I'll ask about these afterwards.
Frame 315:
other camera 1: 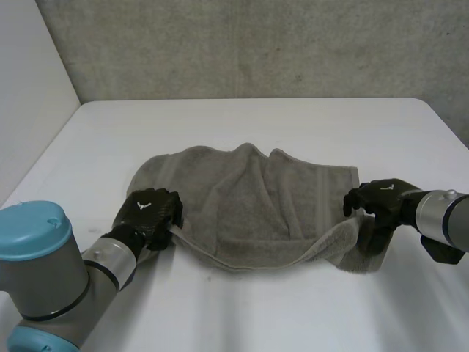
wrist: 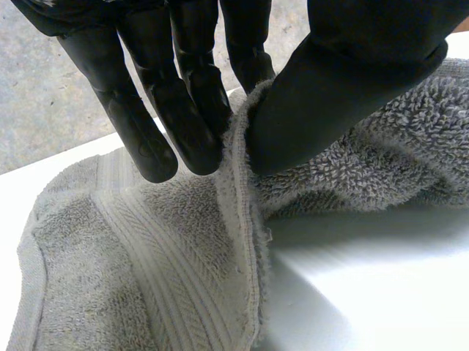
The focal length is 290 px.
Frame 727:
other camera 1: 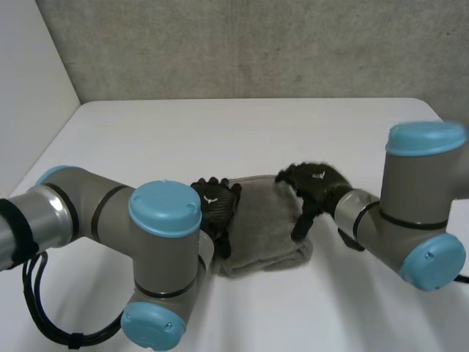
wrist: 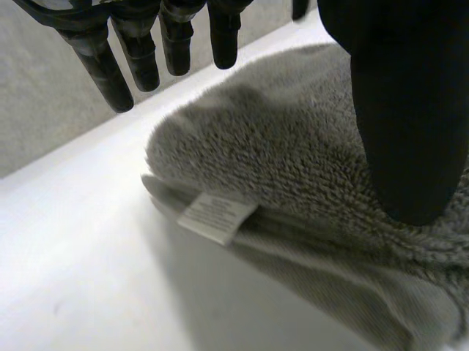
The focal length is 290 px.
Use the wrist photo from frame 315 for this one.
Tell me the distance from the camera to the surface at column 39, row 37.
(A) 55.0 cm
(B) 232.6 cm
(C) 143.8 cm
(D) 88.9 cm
A
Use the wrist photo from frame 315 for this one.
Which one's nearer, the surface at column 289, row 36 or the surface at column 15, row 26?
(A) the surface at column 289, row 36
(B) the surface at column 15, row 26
B
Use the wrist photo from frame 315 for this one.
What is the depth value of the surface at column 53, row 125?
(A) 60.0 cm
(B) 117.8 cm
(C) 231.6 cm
A
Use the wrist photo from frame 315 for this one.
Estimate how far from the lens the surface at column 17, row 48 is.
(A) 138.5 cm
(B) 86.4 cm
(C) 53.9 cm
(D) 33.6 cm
C
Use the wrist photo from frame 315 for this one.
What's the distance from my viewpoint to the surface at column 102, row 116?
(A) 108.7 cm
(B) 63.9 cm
B
